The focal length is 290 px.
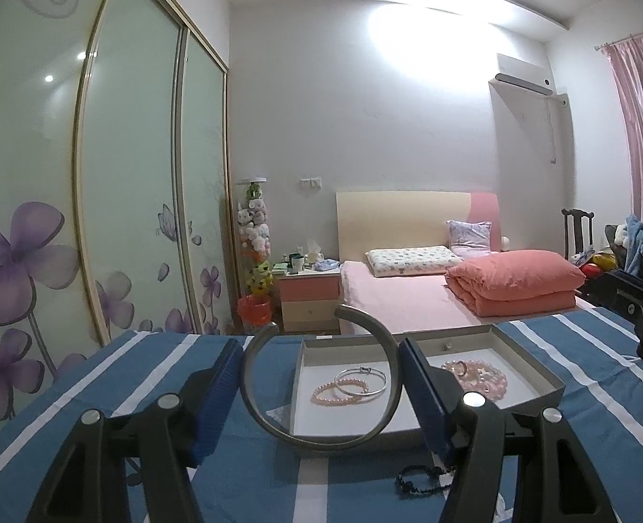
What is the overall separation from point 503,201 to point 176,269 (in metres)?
2.743

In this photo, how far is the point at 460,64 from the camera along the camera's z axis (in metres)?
2.073

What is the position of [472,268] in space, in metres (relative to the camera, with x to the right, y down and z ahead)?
(0.777, 0.028, 1.342)

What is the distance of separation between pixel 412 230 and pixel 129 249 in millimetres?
2025

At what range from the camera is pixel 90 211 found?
77.6 centimetres

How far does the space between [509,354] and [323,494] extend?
0.345 m

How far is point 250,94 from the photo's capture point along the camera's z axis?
217.7 centimetres

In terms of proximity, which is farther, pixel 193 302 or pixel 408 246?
pixel 408 246

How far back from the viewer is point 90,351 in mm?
701

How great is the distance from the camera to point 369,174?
2.310m

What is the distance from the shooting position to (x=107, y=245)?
35.13 inches

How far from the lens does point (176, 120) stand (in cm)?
137.0

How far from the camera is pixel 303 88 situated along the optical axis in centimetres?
217.2

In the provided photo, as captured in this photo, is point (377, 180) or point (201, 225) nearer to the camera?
point (201, 225)

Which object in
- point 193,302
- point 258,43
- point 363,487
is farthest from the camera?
point 258,43

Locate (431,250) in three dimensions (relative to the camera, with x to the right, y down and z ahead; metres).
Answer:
(0.859, -0.093, 2.158)

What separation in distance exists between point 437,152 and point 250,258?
1819 mm

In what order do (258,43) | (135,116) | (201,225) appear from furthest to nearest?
(258,43)
(201,225)
(135,116)

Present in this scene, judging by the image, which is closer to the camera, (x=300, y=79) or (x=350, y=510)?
(x=350, y=510)

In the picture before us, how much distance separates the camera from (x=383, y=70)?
6.977 ft

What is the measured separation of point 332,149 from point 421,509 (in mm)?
2398

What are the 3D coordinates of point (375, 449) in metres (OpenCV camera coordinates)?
(0.052, 0.182, 0.235)

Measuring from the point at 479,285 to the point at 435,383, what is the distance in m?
1.367
